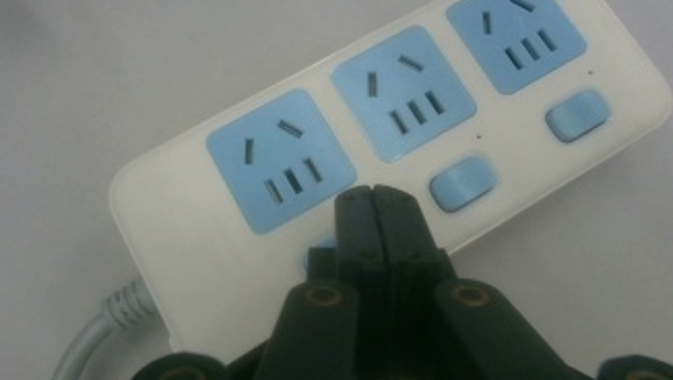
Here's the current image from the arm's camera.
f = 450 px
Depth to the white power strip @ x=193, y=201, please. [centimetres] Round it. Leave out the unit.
13
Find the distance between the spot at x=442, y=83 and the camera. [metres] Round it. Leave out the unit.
0.14
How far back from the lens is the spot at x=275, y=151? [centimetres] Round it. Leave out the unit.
13
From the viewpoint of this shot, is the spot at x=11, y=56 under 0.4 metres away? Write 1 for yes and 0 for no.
1
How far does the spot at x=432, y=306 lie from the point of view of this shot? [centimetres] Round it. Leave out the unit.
7
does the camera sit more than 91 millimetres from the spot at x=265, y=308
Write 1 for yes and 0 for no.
1
